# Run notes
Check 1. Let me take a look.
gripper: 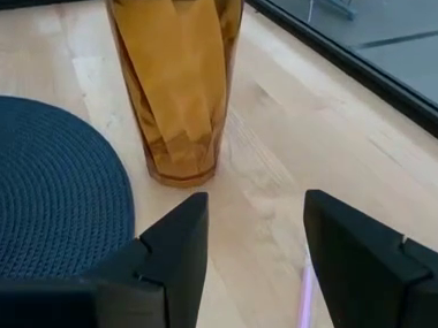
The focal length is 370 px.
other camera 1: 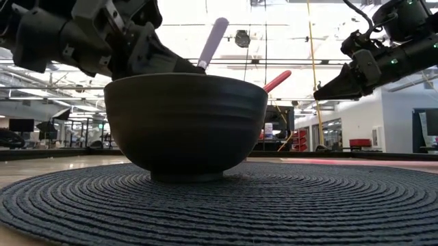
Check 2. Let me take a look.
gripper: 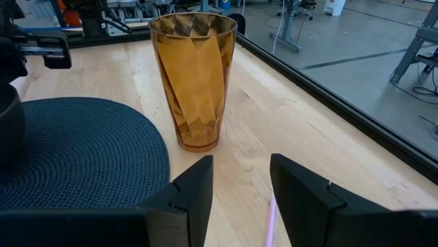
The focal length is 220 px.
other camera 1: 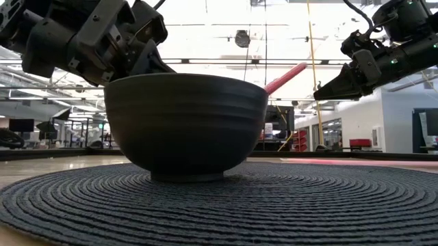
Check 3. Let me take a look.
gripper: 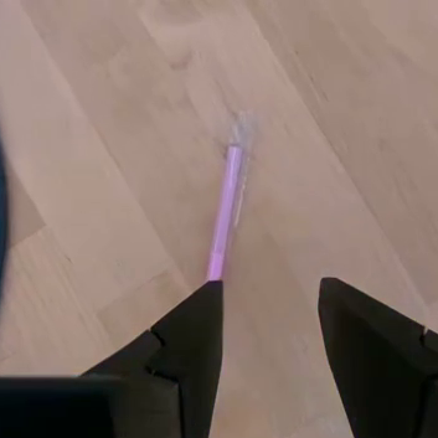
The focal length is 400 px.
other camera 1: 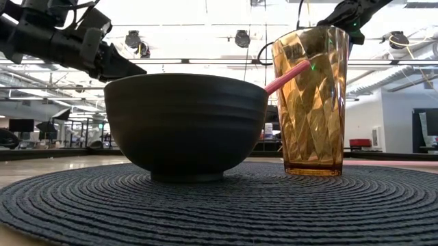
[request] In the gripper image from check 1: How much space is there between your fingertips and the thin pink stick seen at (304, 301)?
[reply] Roughly 14.6 cm.
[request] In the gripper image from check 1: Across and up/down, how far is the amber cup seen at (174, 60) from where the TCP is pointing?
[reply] About 3.7 cm left and 2.3 cm up.
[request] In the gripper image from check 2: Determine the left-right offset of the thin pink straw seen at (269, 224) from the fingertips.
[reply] About 4.0 cm right.
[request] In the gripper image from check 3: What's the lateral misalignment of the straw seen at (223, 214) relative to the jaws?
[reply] Should be 1.4 cm left.
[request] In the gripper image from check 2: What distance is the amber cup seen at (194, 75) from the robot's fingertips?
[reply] 13.4 cm.
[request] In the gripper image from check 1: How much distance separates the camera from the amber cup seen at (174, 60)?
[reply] I'd say 22.1 cm.
